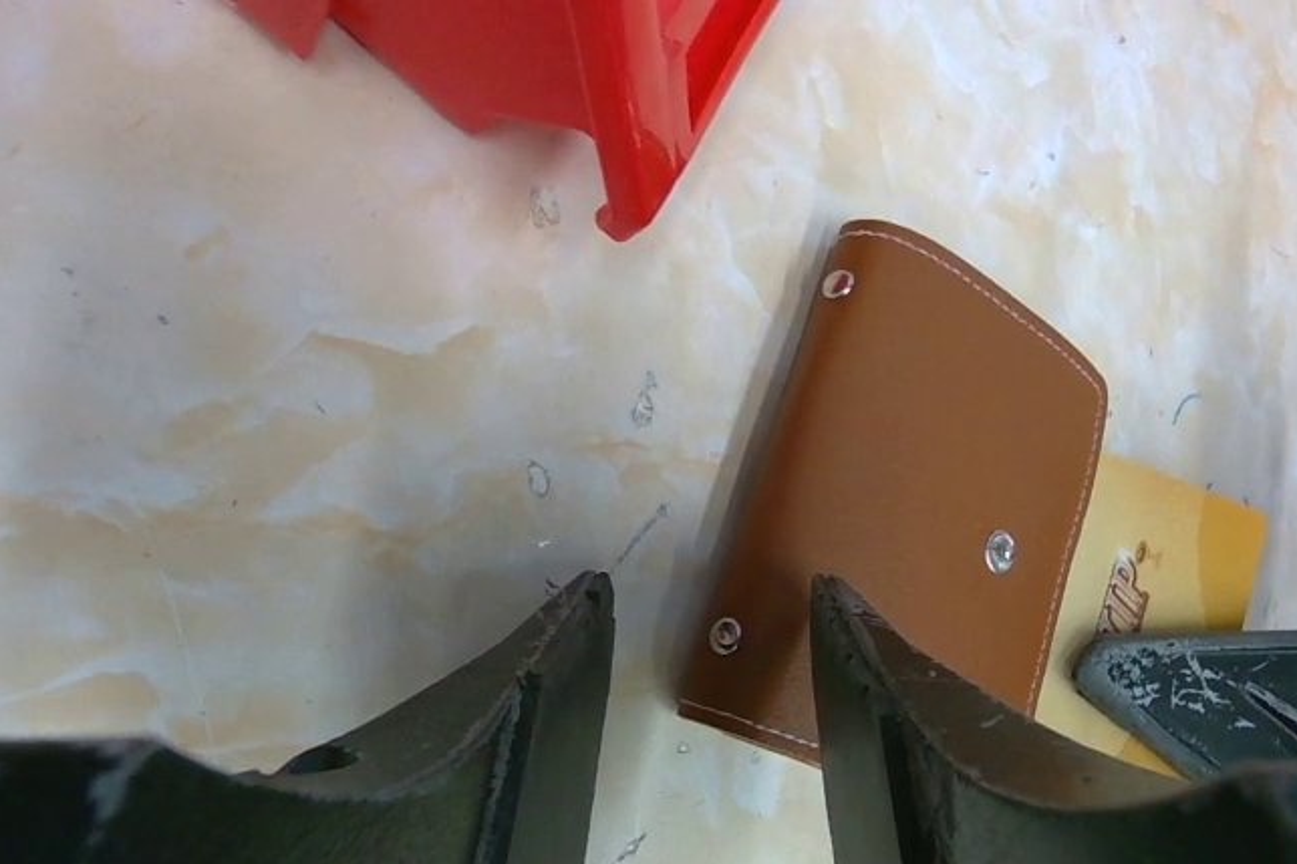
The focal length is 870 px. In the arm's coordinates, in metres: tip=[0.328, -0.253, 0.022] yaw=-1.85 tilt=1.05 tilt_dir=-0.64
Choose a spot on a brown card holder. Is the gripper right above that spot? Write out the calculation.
Brown card holder: pixel (929, 462)
Spot straight below the gripper: (662, 592)
Gap right in the image ≈ 0.048 m
Gap up in the image ≈ 0.025 m
Image right, in the arm's axes = (cos(yaw), sin(yaw)) = (cos(-1.85), sin(-1.85)) = (-0.276, -0.961)
Image up, in the arm's axes = (-sin(yaw), cos(yaw)) = (0.961, -0.276)
Move = gap right · image right + gap up · image up = 0.048 · (-0.276, -0.961) + 0.025 · (0.961, -0.276) = (0.011, -0.053) m
Goal = tip + move = (0.328, -0.253) + (0.011, -0.053) = (0.339, -0.306) m
Distance to move = √(0.011² + (-0.053)²) = 0.054 m
Lined up (within 0.02 m)? 0.054 ≥ 0.02, so no
